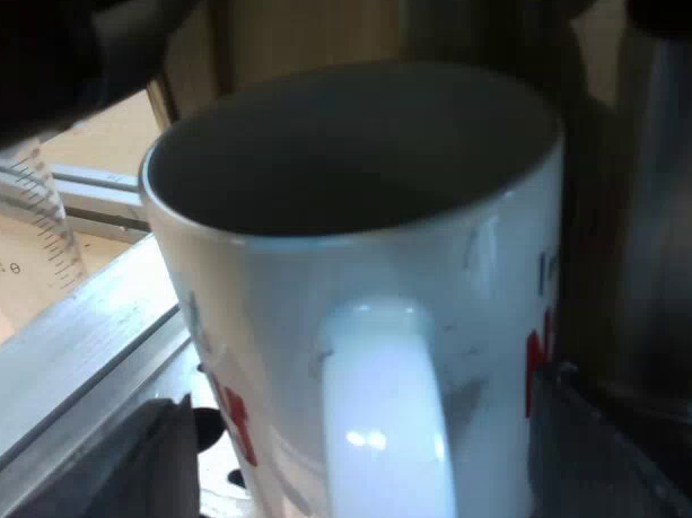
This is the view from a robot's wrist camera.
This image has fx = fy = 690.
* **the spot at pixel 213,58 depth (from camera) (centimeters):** 19.4
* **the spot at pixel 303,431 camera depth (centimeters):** 12.5
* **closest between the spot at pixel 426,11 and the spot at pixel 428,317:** spot at pixel 428,317
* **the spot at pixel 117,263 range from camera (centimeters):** 30.3
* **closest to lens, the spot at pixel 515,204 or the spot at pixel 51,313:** spot at pixel 515,204
